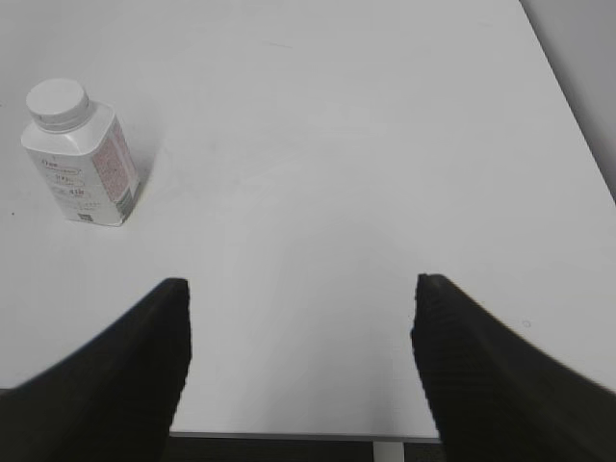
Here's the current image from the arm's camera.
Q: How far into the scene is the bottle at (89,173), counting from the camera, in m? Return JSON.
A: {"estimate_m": 0.362}
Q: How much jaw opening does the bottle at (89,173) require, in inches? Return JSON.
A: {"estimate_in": 2.8}
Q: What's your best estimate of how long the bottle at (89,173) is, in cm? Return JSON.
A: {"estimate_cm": 12.7}
